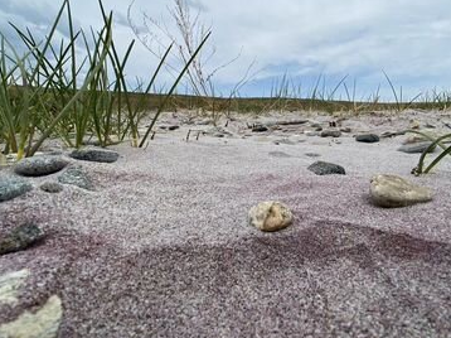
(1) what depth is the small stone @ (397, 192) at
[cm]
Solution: It's 27.7 cm away.
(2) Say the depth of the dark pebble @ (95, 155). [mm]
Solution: 406 mm.
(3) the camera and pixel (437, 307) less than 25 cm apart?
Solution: Yes.
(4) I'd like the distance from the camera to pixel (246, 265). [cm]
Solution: 21.5 cm or so.
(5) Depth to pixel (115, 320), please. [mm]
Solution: Depth: 179 mm.
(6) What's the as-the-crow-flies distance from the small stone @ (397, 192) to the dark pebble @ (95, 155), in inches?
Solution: Best guess: 11.3 in.
